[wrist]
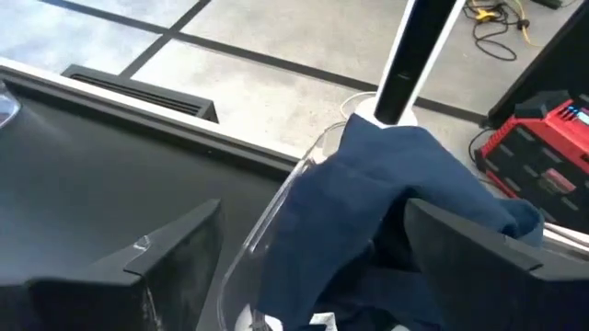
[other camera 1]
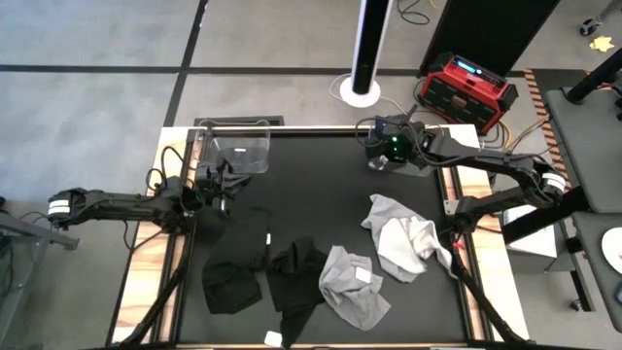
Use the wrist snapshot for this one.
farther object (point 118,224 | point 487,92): Point 487,92.
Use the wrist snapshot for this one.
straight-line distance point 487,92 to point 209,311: 1.82 m.
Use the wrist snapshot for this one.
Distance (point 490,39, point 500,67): 0.26 m.
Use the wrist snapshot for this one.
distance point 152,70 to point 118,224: 1.57 m.
